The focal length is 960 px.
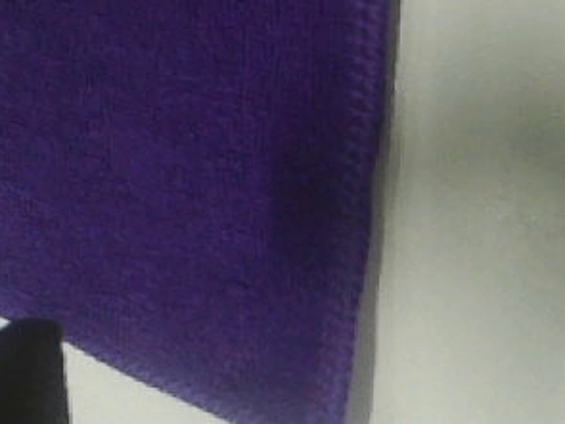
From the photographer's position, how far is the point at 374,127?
0.448ft

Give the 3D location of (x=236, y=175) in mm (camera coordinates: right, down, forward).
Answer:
(-7, -6, 153)

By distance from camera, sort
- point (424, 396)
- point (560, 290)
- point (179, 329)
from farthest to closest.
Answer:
point (179, 329)
point (424, 396)
point (560, 290)

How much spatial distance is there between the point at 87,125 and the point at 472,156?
67 mm

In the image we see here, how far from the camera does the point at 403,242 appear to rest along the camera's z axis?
0.470ft

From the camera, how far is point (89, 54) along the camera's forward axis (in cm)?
15.7

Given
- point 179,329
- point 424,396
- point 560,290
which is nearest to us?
point 560,290

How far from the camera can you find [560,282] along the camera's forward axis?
13.2 centimetres

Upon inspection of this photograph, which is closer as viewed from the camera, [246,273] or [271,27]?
[271,27]

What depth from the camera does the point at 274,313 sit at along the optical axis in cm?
16.0

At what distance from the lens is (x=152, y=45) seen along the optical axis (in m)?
0.15

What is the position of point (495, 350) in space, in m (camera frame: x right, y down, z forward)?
(0.032, 0.021, 0.143)

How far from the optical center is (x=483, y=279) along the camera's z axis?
0.14m

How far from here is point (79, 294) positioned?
0.599ft

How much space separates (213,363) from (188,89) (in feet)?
0.17

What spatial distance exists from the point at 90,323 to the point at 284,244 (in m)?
0.05

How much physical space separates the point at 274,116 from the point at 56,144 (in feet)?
0.15

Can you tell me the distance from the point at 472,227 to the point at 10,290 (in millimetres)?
96

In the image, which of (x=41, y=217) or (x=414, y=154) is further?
(x=41, y=217)

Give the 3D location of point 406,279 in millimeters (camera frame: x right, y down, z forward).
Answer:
(19, 10, 145)

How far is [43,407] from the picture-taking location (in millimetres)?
119

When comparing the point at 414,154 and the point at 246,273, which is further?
the point at 246,273
